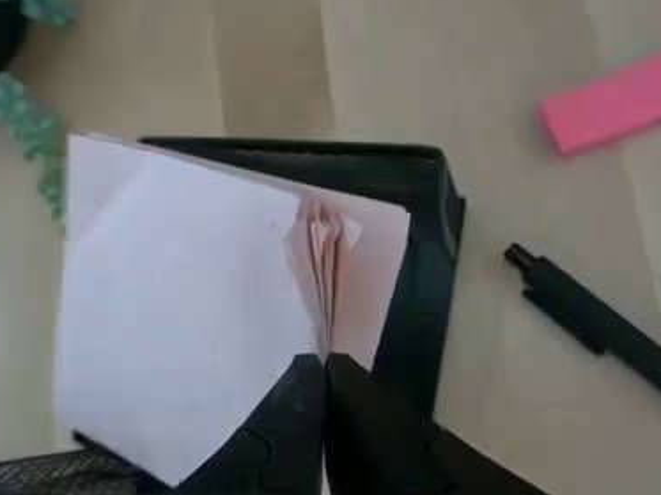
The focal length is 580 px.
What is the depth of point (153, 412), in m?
0.132
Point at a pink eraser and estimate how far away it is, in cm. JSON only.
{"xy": [651, 93], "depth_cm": 17.5}
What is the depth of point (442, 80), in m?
0.207
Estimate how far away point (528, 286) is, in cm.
18.3
